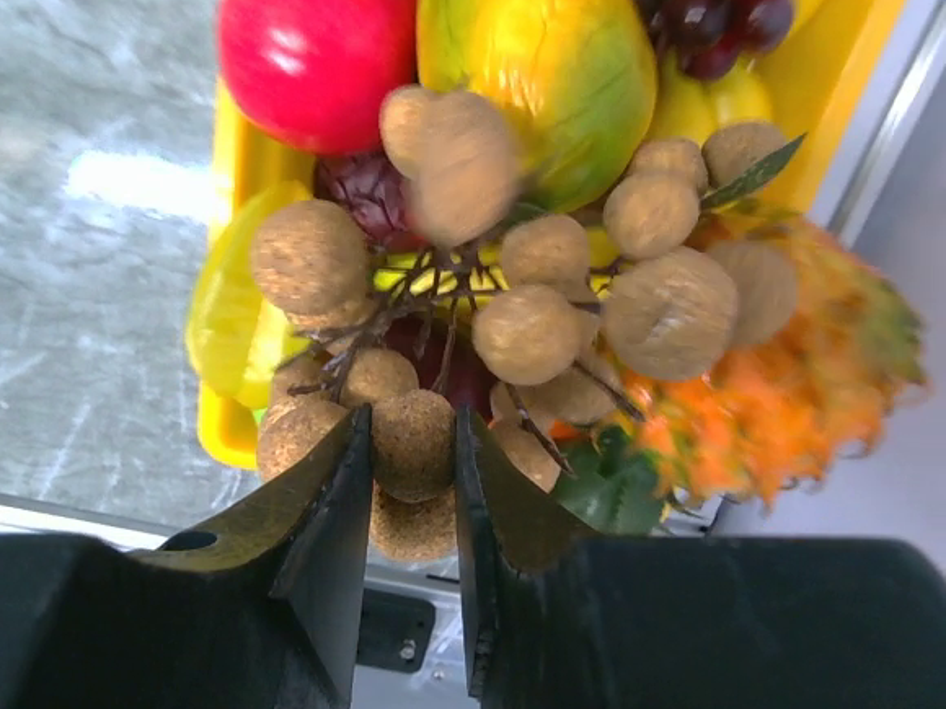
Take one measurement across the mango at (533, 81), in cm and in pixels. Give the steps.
Physical size ≈ 6.7 cm
Edges: (419, 81), (656, 81)
Size in pixels = 656 - 419 = 237 px
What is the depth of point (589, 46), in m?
0.17
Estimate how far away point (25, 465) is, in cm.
41.7
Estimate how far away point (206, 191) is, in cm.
33.4
